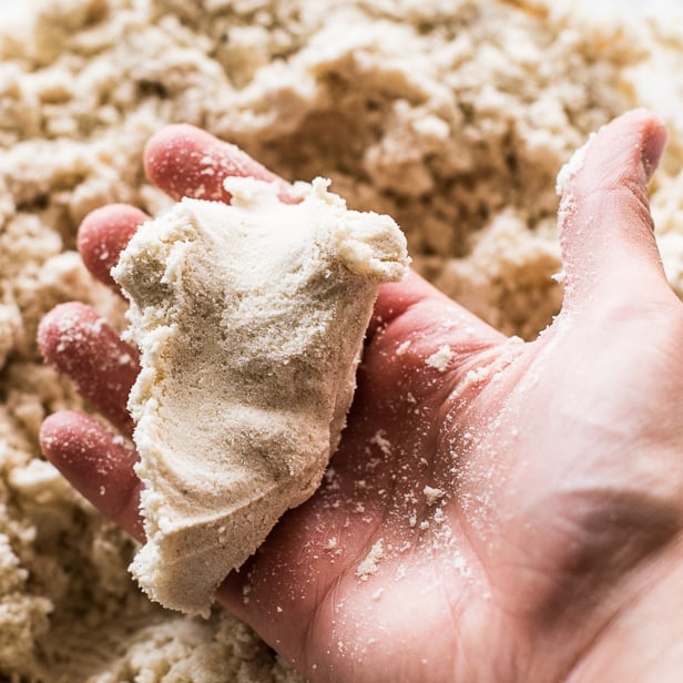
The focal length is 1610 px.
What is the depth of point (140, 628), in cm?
39.3
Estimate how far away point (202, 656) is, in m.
0.366
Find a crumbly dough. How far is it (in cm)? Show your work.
Position in the image: (243, 367)
Edge pixels: (173, 607), (296, 184)
Size in pixels = √((296 − 173)² + (607 − 184)²) = 441 px
Physical size ≈ 9.4 cm
Distance from the camera = focal length × physical size ÷ size in pixels = 1610 × 9.4 ÷ 441 = 34.3 cm
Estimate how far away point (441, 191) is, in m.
0.422
